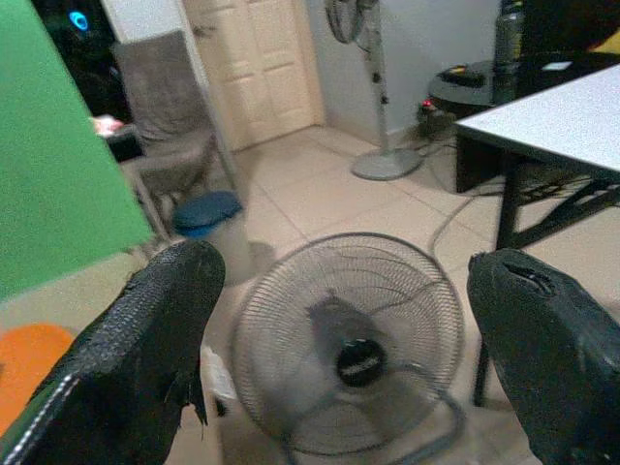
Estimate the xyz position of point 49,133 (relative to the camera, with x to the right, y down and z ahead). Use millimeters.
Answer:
(-262, -103, 396)

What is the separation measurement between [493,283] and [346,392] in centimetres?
67.4

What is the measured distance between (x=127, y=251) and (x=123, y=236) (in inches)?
0.85

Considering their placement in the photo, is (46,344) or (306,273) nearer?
(46,344)

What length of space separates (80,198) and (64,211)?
2.3cm

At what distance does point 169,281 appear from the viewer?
0.074m

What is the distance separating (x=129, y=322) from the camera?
0.064 meters

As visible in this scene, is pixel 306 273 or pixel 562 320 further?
pixel 306 273

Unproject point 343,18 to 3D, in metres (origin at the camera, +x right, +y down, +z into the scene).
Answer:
(0.123, -0.868, 1.585)

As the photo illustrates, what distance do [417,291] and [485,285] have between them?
0.661 m

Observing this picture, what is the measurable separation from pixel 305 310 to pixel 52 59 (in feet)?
1.783

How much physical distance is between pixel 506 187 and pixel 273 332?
461 mm

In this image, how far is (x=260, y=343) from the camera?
711mm

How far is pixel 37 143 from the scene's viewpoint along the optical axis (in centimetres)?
39.6

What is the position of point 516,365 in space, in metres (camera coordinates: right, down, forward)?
(0.040, 0.025, 0.078)

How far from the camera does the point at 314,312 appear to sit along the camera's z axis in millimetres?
766

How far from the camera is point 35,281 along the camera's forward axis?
1.465 feet

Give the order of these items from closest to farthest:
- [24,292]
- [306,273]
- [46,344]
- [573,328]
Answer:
1. [573,328]
2. [46,344]
3. [24,292]
4. [306,273]

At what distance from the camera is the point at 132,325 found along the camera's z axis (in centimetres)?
6.3

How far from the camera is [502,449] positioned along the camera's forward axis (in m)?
0.805

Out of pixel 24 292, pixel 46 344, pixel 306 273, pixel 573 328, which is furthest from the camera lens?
pixel 306 273

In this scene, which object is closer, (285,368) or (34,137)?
(34,137)

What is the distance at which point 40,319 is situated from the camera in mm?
406
